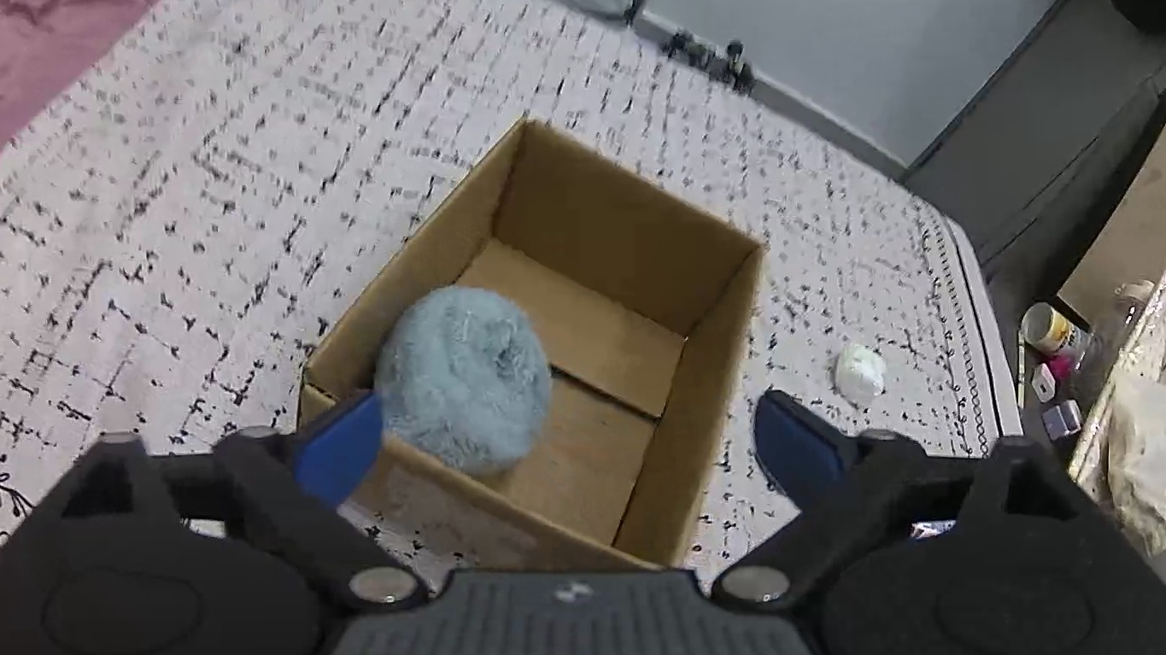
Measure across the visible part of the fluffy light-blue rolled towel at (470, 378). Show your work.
True span: about 7.8 cm
Opposite edges: (389, 334), (544, 419)
Span in pixels = sqrt((544 - 389)^2 + (419 - 334)^2) = 177 px
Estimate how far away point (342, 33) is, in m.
0.493
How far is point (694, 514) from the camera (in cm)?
22.5
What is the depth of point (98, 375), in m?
0.236
